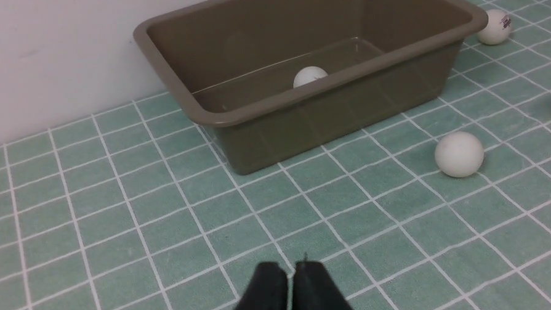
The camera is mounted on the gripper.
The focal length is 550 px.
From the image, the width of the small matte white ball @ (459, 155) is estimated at four centimetres.
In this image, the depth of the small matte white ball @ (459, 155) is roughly forty-eight centimetres.
